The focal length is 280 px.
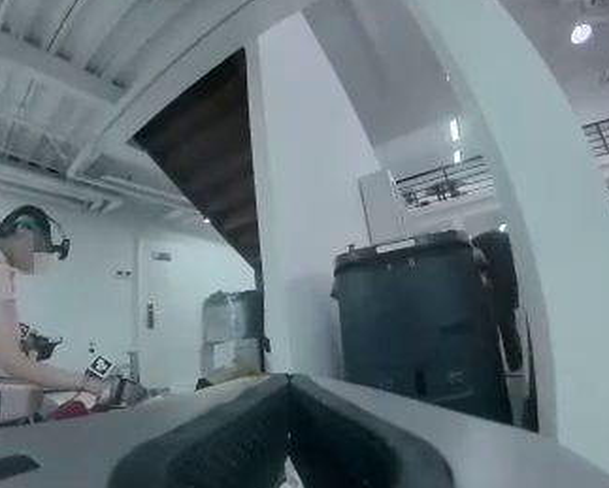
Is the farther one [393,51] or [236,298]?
[393,51]

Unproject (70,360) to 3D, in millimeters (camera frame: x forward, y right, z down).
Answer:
(2271, -2362, 1206)

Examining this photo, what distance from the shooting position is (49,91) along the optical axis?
1.56 metres

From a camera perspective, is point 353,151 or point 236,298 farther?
point 353,151

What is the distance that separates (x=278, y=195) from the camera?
1169mm

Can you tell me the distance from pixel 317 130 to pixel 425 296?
1.32m

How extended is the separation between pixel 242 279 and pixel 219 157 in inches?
108.70

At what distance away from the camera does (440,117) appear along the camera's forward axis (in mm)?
5071

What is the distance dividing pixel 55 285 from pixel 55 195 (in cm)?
98.1

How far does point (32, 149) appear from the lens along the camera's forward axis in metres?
2.10

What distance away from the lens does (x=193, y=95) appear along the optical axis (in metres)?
1.87

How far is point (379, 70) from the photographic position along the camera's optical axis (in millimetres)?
3937

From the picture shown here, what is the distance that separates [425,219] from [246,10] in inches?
219.62

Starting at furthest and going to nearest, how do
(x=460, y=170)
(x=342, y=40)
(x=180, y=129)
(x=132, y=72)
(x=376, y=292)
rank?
(x=460, y=170) > (x=342, y=40) > (x=180, y=129) > (x=132, y=72) > (x=376, y=292)

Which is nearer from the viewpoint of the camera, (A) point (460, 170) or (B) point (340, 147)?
(B) point (340, 147)

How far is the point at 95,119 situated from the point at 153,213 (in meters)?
1.76

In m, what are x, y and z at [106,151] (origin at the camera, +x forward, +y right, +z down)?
(2.117, -1.734, -0.812)

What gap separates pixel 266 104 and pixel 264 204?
517 mm

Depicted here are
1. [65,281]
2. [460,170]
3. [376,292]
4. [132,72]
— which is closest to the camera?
[376,292]

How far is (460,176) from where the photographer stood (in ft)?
18.24

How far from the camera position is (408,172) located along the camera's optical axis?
6.14m

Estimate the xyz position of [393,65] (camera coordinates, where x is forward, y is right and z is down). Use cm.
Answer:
(383.0, 137.1, -272.3)

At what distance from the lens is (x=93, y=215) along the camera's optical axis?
2.85 m
